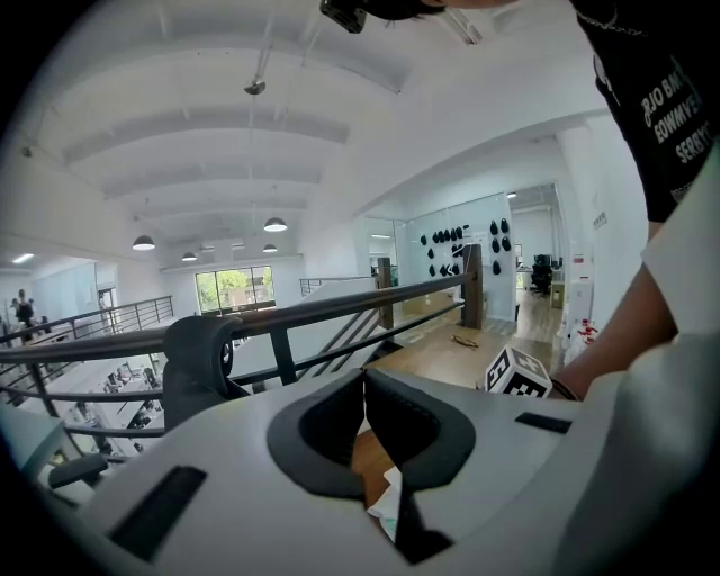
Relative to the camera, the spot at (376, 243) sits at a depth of 14 ft.
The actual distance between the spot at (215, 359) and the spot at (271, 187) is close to 16 ft.
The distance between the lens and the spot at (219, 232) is 14 ft.
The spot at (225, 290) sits 15 ft from the camera.
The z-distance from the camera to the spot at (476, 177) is 7 ft.
